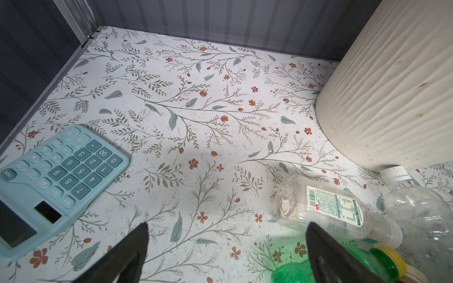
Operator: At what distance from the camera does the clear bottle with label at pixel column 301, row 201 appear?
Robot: 18.9 cm
